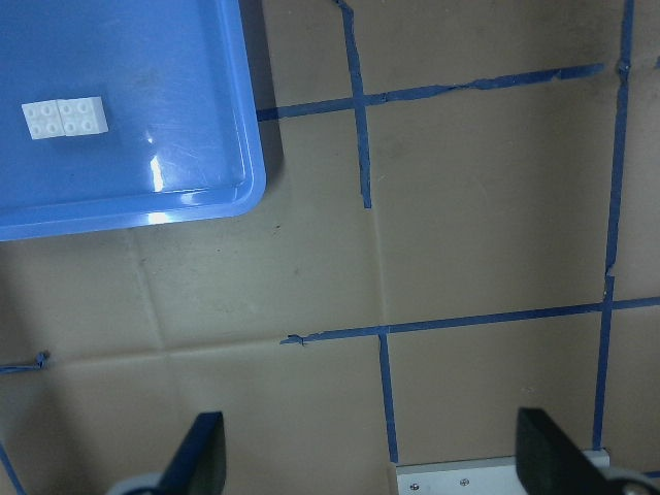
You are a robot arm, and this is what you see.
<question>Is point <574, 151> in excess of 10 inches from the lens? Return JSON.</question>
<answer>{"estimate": true}</answer>
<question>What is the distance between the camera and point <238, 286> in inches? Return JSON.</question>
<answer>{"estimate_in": 20}</answer>
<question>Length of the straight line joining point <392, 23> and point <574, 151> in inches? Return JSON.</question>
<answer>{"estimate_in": 8}</answer>
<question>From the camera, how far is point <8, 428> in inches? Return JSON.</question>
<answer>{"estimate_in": 23}</answer>
